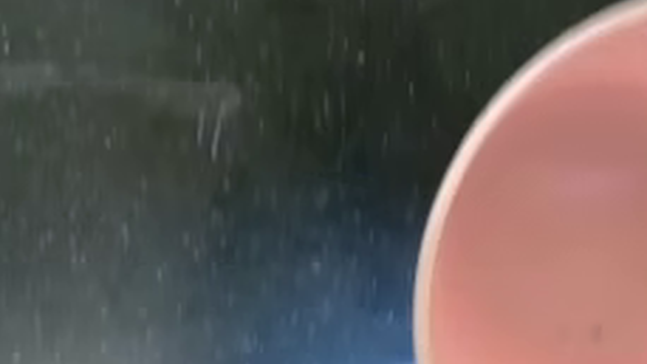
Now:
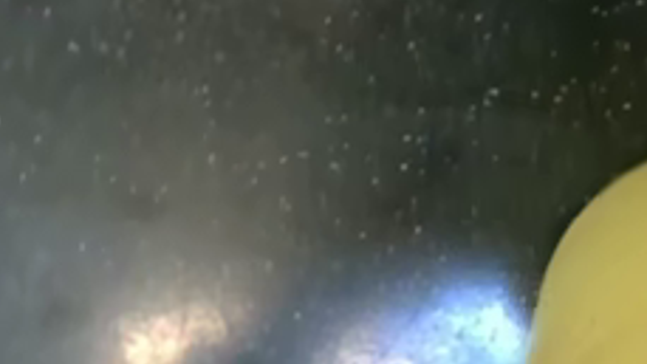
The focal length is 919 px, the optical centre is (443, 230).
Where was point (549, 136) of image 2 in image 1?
out of view
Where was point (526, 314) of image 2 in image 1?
out of view
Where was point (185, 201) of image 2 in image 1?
out of view
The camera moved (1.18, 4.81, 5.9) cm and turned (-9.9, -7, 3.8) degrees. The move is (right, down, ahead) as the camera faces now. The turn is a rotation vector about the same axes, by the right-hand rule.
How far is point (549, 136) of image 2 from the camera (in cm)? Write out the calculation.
Same point in image 1: out of view, so can't triangulate
Estimated depth ≈ 14.3 cm
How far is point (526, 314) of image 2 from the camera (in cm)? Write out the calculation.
Same point in image 1: out of view, so can't triangulate
Estimated depth ≈ 15.1 cm
